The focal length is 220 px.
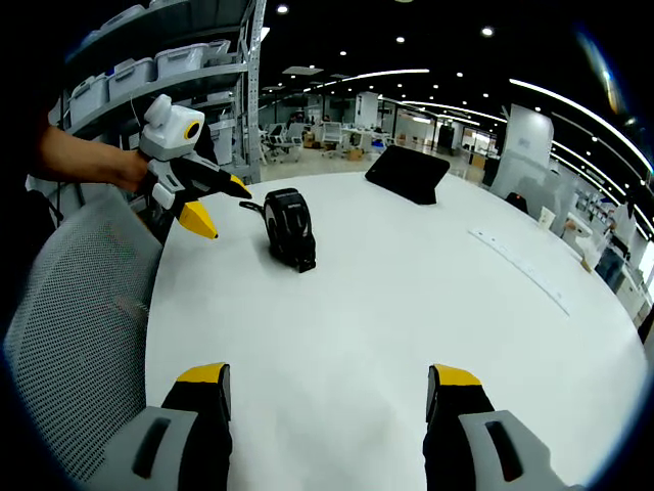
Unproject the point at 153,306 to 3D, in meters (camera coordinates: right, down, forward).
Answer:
(-0.219, 0.058, 0.198)

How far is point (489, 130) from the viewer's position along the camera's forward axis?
12.421ft

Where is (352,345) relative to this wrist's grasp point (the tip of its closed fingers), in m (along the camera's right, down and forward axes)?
(0.016, 0.018, 0.065)

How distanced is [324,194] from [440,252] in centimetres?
29.3

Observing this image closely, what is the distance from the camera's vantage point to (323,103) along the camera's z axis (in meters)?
4.615

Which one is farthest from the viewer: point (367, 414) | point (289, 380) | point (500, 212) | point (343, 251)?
point (500, 212)

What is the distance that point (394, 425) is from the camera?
12.8 centimetres

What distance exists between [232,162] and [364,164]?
309.4 centimetres

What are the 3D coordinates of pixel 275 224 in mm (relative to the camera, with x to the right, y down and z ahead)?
(-73, -46, 278)

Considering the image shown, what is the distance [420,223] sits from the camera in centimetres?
41.0

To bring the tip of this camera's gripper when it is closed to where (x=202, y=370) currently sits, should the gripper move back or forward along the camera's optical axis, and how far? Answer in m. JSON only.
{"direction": "back", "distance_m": 0.038}

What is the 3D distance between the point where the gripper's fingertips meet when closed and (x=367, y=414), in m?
0.065

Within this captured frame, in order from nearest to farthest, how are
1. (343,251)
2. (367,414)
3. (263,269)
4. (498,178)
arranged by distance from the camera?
(367,414)
(263,269)
(343,251)
(498,178)

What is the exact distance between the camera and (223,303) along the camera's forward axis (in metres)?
0.218

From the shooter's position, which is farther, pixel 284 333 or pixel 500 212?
pixel 500 212

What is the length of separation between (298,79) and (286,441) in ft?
20.793

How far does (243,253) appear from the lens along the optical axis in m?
0.295

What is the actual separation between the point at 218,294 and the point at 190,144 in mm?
200

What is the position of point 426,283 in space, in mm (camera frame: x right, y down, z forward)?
(127, 32, 264)

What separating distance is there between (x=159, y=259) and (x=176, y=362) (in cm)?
23.3

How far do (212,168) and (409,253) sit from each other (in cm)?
32.2

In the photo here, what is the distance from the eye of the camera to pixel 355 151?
3.793 meters

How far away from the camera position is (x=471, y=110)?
383.7cm

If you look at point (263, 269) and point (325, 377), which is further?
point (263, 269)

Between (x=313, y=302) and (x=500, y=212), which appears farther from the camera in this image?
(x=500, y=212)

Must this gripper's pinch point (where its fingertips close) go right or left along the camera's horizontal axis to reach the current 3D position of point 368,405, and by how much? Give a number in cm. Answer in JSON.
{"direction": "right", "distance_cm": 2.6}

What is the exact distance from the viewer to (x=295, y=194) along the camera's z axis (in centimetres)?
26.4
